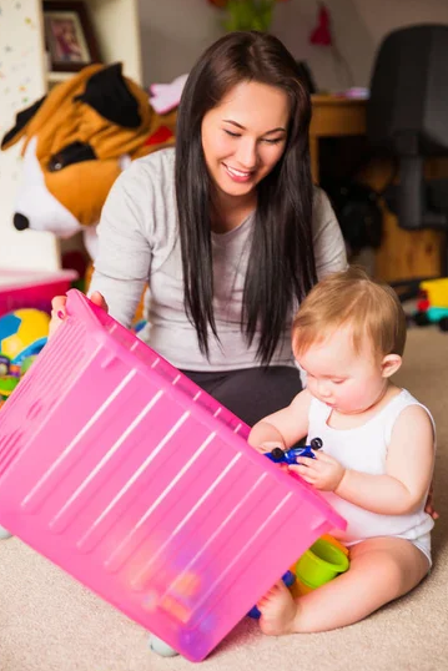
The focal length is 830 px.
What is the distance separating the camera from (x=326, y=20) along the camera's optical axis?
3285 mm

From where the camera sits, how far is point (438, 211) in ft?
8.63

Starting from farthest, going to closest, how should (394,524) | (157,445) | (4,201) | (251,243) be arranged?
(4,201)
(251,243)
(394,524)
(157,445)

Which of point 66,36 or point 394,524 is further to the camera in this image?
point 66,36

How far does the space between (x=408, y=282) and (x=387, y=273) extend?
0.46 metres

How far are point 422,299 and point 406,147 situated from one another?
48cm

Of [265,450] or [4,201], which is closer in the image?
[265,450]

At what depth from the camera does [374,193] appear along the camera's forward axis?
3115mm

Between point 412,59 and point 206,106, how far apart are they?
5.25ft

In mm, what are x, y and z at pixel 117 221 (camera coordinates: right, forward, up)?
(-167, 1303, 180)

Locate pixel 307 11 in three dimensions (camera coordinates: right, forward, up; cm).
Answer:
(33, 328, 129)

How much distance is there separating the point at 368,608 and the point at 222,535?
22 centimetres

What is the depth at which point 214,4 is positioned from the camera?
2.95m

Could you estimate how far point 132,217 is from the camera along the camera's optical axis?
1295 mm

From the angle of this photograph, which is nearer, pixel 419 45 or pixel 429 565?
pixel 429 565

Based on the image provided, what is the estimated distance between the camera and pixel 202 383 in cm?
141

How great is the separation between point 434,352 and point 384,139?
2.60 feet

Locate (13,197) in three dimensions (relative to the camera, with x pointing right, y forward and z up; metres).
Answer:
(-0.59, 2.30, 0.38)

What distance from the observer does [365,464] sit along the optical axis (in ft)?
3.40

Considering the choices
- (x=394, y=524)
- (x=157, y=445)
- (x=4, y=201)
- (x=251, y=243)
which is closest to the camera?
(x=157, y=445)

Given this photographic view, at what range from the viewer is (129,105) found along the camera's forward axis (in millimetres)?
1955

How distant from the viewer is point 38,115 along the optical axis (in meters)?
2.01

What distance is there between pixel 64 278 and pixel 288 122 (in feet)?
3.78
